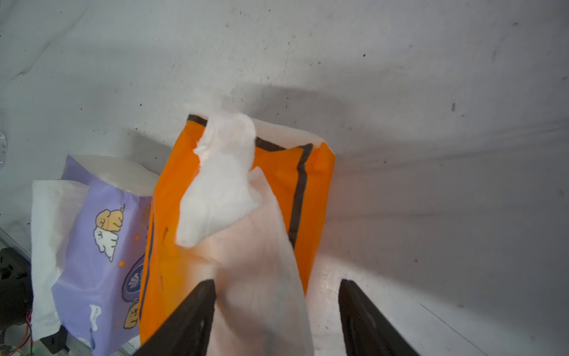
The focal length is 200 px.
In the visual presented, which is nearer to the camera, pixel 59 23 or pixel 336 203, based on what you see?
pixel 336 203

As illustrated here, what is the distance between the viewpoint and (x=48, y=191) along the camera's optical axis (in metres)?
0.152

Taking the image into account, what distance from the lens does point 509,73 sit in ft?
0.372

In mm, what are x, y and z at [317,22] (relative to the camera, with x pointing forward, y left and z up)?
(154, -30, 112)

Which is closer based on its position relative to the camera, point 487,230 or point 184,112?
point 487,230

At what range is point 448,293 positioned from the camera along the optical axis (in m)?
0.121

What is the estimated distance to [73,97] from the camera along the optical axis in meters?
0.274

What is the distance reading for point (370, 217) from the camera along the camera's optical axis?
13.8cm

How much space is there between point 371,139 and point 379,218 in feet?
0.166

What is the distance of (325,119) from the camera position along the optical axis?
5.90 inches

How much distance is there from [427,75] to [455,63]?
1.5 centimetres

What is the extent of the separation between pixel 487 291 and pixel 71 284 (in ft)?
0.920

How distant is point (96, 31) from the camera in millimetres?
259

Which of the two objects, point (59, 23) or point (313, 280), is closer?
point (313, 280)

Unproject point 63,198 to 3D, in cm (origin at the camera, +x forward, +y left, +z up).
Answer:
(15.1, 16.3, -1.5)

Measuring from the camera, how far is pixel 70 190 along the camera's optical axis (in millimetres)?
153

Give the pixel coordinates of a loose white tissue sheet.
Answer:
(222,185)

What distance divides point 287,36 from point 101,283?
0.750ft
